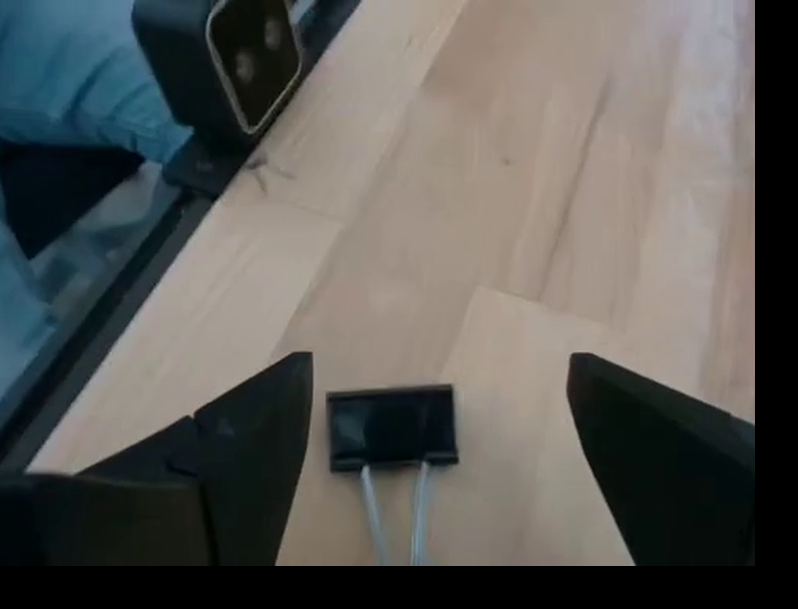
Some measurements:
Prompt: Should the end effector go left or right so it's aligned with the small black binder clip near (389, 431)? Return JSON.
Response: {"estimate": "left"}

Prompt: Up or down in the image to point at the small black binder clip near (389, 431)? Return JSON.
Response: {"estimate": "down"}

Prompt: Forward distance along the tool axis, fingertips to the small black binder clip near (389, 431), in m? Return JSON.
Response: {"estimate_m": 0.019}

